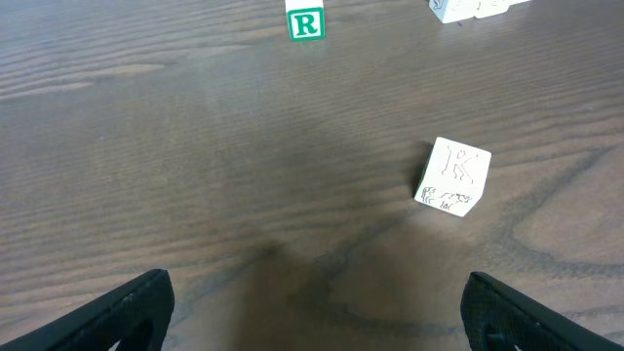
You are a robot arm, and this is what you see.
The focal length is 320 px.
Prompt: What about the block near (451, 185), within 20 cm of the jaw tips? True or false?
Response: True

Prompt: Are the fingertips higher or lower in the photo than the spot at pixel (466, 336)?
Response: Higher

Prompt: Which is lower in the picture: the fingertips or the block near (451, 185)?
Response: The fingertips

